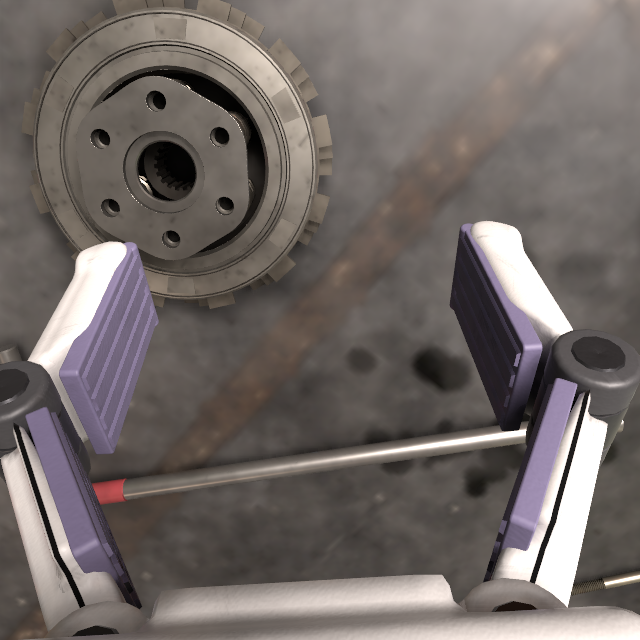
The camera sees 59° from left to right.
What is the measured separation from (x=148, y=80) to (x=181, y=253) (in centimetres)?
5.9

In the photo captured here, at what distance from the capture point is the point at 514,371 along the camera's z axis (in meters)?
0.11

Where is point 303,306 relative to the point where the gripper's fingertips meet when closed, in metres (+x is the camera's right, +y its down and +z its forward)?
(-0.003, 0.001, 0.130)

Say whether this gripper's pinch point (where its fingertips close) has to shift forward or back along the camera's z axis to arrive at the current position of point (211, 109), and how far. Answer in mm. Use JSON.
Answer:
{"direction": "forward", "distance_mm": 54}

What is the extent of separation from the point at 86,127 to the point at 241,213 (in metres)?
0.06

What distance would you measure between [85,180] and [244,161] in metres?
0.06

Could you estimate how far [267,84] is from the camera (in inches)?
8.13

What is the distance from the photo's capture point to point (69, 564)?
0.08m

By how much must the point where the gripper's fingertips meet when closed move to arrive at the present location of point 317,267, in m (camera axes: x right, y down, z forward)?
(0.003, -0.017, 0.123)

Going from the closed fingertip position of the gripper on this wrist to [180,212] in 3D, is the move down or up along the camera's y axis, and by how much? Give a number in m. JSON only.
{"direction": "up", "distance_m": 0.032}

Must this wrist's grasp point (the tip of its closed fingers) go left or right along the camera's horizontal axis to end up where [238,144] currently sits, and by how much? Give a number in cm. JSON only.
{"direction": "left", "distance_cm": 2.4}

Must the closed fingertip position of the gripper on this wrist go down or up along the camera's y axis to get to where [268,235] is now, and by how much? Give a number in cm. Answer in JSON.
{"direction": "up", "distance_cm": 2.7}

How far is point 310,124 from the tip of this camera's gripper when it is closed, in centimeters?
10.1

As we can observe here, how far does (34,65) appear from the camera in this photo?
0.23 meters

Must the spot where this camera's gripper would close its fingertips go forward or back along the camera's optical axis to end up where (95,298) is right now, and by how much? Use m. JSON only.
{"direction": "back", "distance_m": 0.020}

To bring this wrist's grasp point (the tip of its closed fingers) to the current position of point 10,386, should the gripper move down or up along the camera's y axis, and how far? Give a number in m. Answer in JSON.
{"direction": "down", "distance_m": 0.018}

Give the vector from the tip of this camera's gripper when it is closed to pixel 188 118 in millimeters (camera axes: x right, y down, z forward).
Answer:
(-40, -61, 55)

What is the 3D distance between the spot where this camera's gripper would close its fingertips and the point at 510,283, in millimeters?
48

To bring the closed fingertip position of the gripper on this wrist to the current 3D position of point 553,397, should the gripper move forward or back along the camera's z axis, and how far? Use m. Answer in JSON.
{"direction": "back", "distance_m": 0.045}

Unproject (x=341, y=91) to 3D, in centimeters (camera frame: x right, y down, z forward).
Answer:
(0.9, -9.4, 23.2)
